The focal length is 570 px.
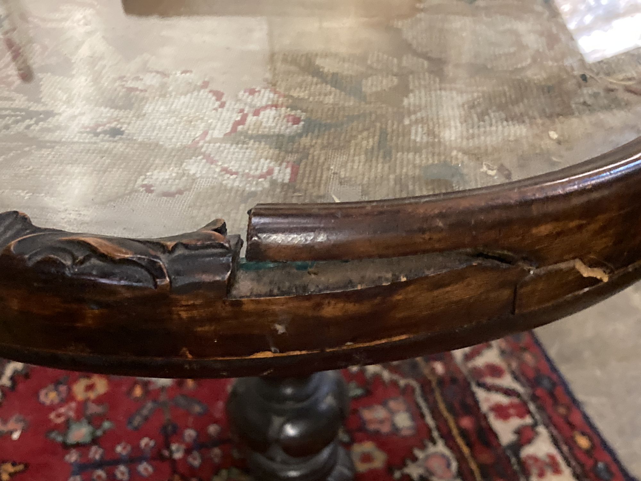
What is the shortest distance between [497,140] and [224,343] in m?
0.25

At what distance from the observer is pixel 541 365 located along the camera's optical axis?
0.98m

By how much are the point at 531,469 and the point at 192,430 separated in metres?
0.52

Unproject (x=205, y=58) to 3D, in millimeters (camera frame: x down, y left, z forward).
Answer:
(-172, 109, 536)

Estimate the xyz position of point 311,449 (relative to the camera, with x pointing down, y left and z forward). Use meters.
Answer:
(0.25, 0.01, 0.67)

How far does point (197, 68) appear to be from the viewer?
0.52m

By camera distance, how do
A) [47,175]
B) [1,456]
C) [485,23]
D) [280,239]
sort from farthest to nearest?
[1,456]
[485,23]
[47,175]
[280,239]

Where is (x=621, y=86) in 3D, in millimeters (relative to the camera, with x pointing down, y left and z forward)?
(-131, -256, 481)

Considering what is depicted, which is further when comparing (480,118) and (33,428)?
(33,428)

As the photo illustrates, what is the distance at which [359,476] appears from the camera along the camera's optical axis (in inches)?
32.7

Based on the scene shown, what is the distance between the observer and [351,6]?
1.96 feet

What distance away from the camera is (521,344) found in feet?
3.33

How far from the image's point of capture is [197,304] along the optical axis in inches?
11.4

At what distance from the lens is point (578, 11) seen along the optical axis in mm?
593

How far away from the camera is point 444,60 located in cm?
53

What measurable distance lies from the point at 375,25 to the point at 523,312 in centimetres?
35

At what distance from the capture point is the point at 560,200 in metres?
0.29

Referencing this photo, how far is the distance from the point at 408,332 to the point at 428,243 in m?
0.07

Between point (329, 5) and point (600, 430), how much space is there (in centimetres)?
75

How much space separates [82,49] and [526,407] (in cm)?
81

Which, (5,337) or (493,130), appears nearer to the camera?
(5,337)

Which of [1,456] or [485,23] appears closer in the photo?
[485,23]

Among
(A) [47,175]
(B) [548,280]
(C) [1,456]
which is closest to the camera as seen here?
(B) [548,280]
